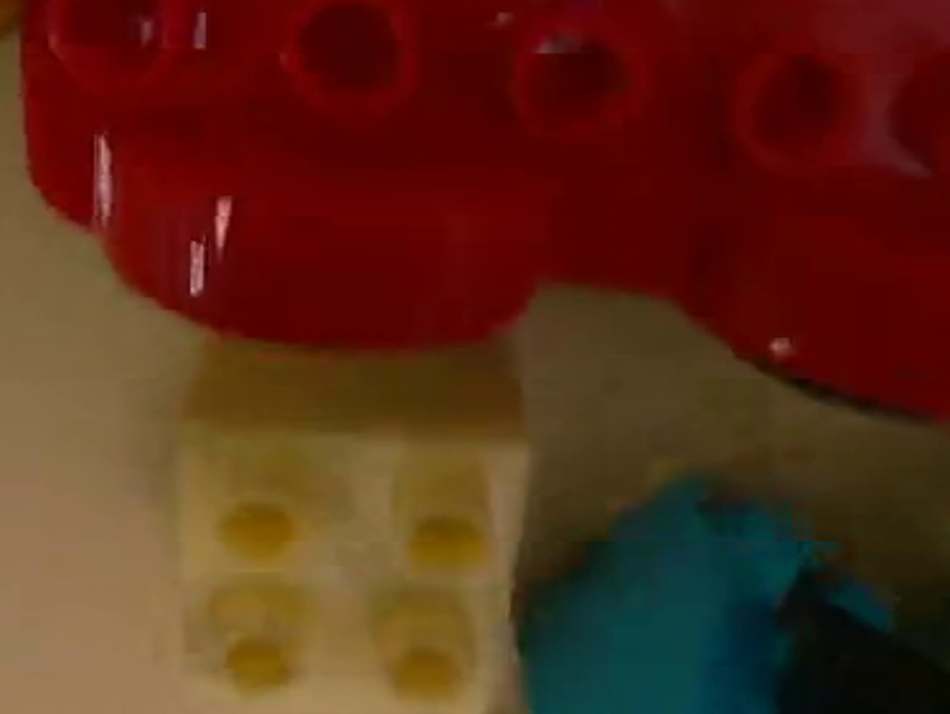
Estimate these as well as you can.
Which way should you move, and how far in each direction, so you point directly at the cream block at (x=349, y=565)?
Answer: Left: 0.0cm, up: 0.9cm.
